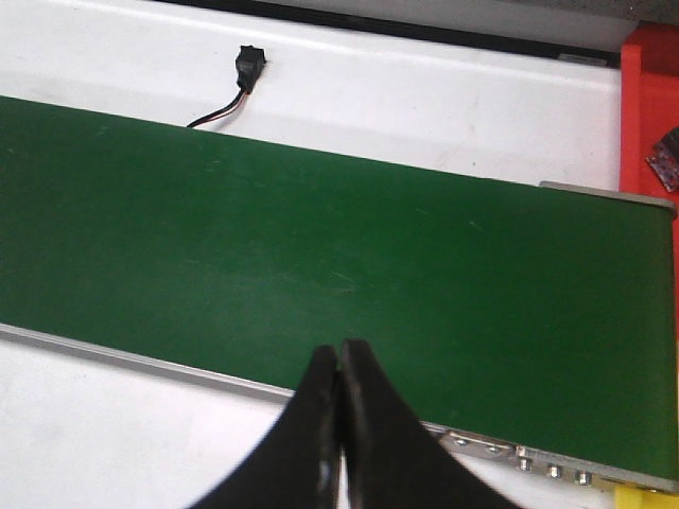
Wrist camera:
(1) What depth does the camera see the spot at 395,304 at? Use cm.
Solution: 28.8 cm
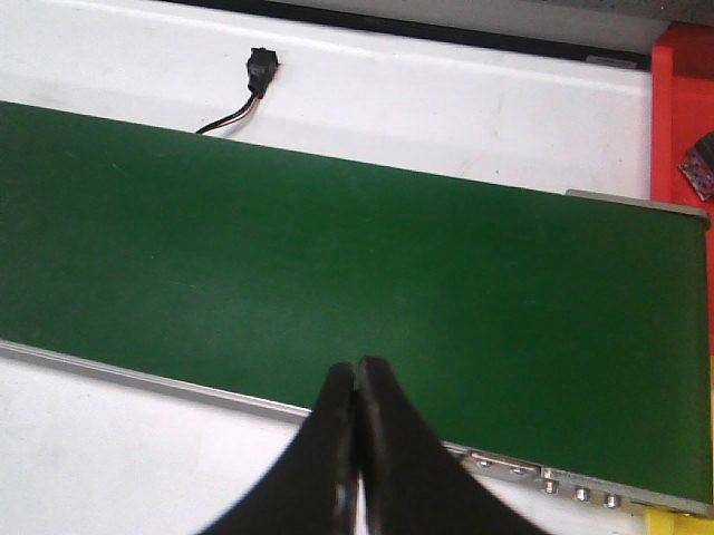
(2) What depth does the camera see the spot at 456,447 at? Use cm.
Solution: 26.2 cm
